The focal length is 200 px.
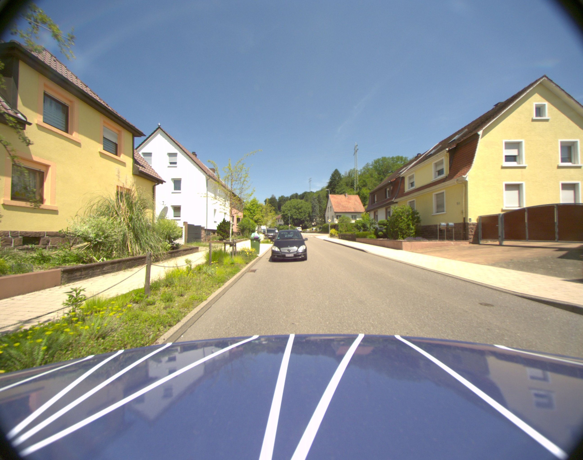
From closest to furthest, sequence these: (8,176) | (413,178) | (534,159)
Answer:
(8,176) < (534,159) < (413,178)

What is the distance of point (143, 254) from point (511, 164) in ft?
68.4

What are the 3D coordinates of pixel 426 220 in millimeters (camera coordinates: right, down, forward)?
(10915, -987, 16716)

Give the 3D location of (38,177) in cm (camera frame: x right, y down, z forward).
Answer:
(-897, -193, 723)

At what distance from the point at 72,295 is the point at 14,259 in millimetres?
2862

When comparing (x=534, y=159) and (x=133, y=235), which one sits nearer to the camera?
(x=133, y=235)

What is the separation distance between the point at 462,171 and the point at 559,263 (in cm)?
811

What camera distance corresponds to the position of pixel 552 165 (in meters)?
12.5

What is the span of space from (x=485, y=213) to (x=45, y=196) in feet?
69.6

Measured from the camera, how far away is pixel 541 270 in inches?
253

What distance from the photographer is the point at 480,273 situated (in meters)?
6.83

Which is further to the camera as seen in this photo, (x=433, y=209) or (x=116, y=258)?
(x=433, y=209)

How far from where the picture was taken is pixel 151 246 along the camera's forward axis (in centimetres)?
877

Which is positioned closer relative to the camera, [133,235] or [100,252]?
[100,252]

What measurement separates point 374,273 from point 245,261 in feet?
18.7

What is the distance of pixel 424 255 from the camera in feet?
36.1

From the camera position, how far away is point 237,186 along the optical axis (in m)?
9.11

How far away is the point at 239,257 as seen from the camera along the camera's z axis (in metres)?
10.2

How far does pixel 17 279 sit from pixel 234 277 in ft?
17.0

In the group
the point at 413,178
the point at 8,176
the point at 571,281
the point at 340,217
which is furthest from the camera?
the point at 340,217

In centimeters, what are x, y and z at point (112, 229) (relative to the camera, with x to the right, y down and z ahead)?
(-627, -10, 711)

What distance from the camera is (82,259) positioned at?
20.9ft

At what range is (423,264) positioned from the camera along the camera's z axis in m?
8.78
